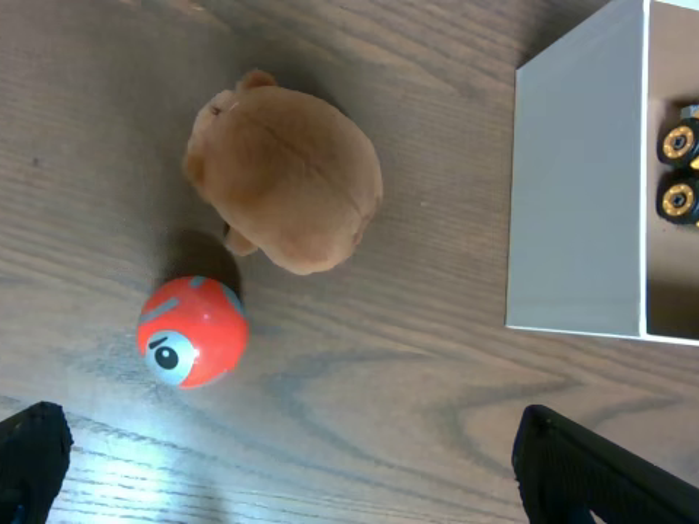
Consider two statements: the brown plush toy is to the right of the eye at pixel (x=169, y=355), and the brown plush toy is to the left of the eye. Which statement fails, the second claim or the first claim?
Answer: the second claim
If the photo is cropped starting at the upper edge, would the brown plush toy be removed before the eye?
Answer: yes
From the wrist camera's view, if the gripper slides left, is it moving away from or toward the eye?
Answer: toward
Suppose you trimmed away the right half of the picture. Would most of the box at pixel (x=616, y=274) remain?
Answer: no
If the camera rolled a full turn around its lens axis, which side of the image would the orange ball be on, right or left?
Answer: left
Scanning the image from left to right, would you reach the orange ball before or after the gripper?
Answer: before
